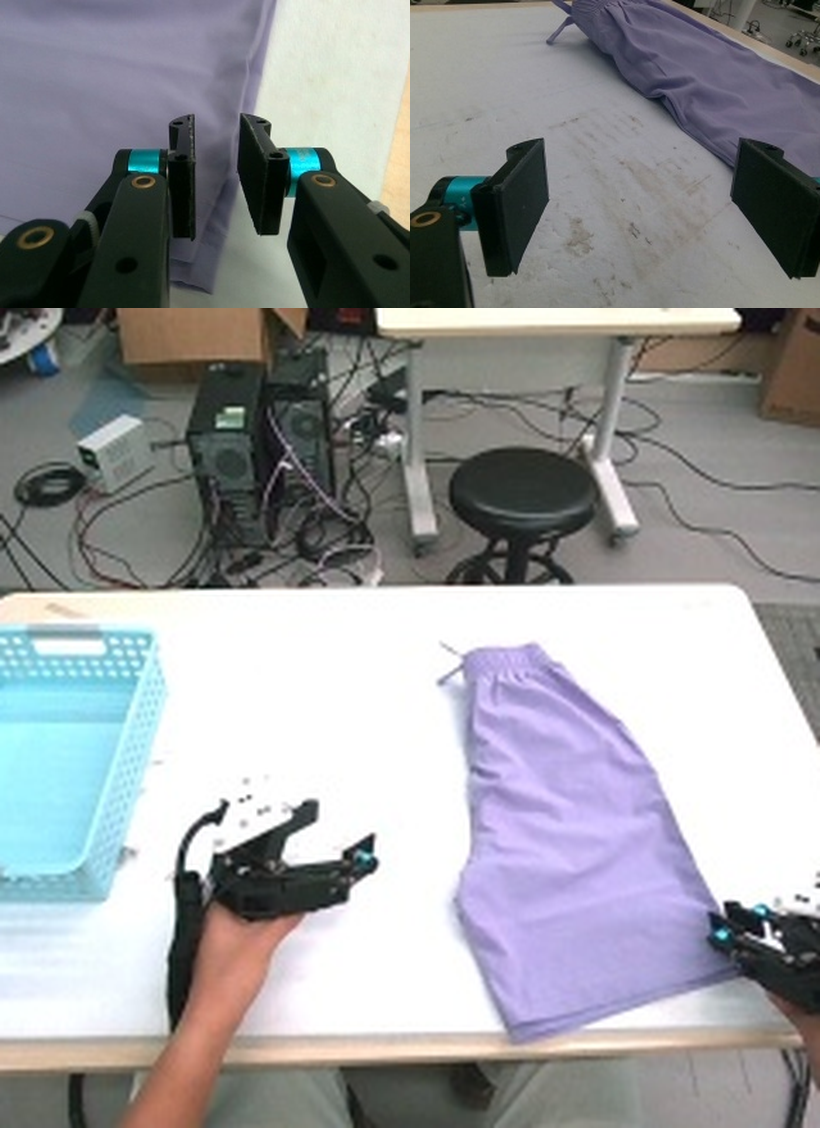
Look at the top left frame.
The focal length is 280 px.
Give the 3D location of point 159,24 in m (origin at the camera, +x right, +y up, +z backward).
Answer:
(-0.024, 0.068, -0.145)

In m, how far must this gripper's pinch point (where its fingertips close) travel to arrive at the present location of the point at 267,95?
0.052

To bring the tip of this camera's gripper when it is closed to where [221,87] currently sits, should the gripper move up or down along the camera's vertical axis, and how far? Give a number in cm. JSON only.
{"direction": "up", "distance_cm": 3.7}

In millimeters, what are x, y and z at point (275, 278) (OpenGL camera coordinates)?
(29, -50, -114)

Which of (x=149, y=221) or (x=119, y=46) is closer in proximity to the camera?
(x=149, y=221)

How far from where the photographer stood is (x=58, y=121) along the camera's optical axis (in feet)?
0.393

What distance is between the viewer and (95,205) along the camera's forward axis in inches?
2.74

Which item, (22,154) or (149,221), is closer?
(149,221)

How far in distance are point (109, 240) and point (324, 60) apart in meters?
0.145

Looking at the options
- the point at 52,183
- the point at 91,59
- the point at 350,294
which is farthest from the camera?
the point at 91,59

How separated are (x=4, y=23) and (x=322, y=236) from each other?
0.171 m

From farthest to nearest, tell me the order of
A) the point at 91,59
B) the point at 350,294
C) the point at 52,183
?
1. the point at 91,59
2. the point at 52,183
3. the point at 350,294

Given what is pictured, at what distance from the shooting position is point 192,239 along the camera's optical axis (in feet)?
0.291

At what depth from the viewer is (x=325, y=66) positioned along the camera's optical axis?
0.494 feet

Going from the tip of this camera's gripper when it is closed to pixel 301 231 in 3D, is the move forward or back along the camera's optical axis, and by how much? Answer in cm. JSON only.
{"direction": "back", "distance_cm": 3.9}

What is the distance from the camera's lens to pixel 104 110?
4.80 inches

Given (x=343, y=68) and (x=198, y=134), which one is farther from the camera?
(x=343, y=68)

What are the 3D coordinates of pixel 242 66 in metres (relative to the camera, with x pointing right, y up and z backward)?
(0.018, 0.043, -0.136)

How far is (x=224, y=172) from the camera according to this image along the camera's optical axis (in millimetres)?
114

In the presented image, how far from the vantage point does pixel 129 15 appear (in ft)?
0.476

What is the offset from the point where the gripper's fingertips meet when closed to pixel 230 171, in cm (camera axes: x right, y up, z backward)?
(0.6, -0.1, -0.3)

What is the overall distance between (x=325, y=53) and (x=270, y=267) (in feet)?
0.382

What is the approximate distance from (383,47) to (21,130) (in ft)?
0.625

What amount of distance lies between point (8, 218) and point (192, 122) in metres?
0.079

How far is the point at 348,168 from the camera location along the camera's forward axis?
123 millimetres

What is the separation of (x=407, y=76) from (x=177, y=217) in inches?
6.43

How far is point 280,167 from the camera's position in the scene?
8.0 cm
